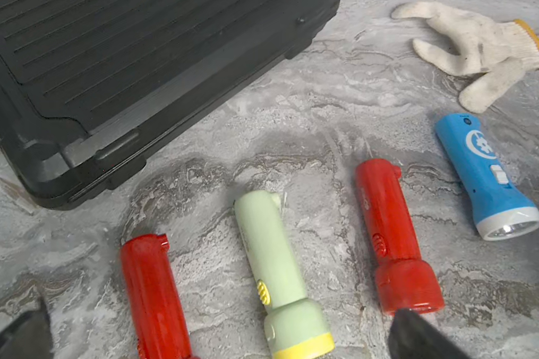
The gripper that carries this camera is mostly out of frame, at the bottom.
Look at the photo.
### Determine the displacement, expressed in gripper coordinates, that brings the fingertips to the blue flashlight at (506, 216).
24.5 centimeters to the right; 11.2 centimeters down; 17.8 centimeters forward.

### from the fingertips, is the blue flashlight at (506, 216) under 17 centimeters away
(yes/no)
No.

